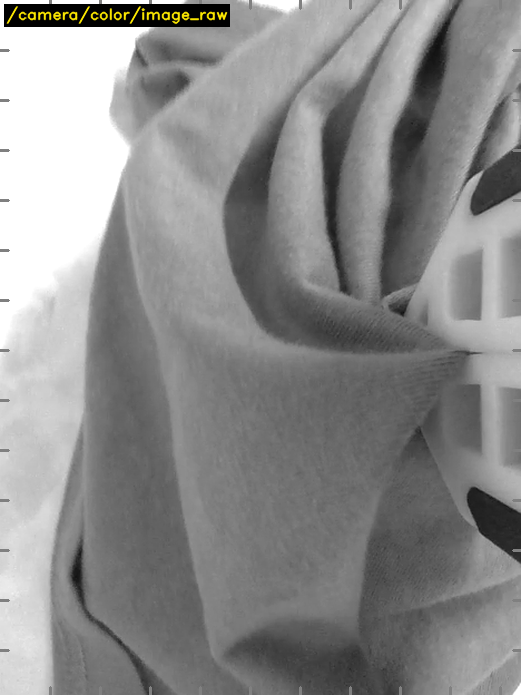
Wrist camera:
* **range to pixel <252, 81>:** 0.116 m.
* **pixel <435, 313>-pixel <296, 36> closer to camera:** Pixel <435, 313>.
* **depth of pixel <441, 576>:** 0.113 m.
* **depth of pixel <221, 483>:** 0.085 m.
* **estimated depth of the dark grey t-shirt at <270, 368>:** 0.077 m.
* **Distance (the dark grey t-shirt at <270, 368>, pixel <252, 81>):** 0.084 m.
